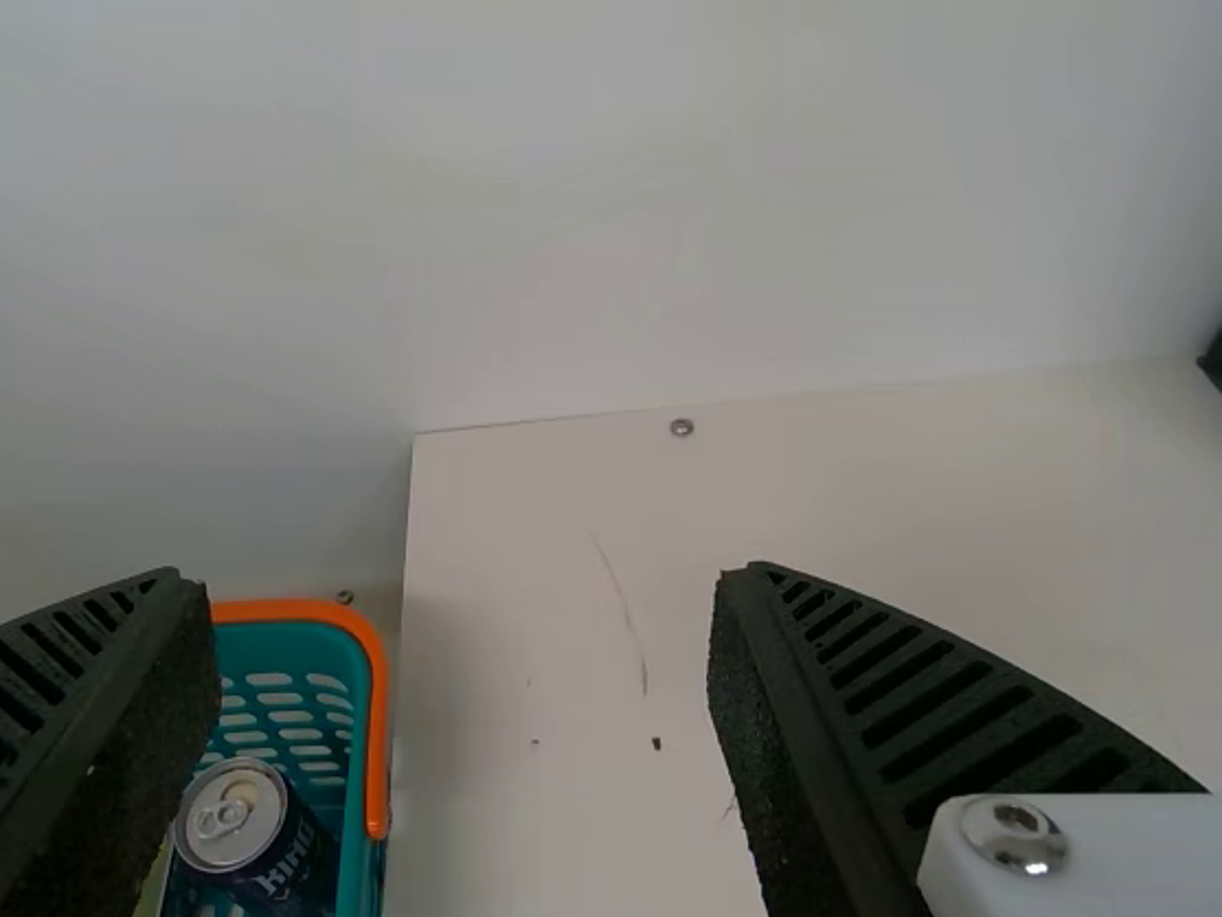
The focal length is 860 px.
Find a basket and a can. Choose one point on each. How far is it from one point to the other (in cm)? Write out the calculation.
Basket: pixel (303, 670), depth ~ 44.9 cm
Can: pixel (249, 834), depth ~ 39.0 cm
Offset across the image ~ 6.6 cm
Depth offset = 44.9 - 39.0 = 5.9 cm
Total distance = sqrt(offset across the image**2 + depth offset**2) = sqrt(6.6**2 + 5.9**2) = 8.9 cm
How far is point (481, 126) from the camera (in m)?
0.405
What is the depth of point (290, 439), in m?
0.554
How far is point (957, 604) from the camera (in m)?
0.430
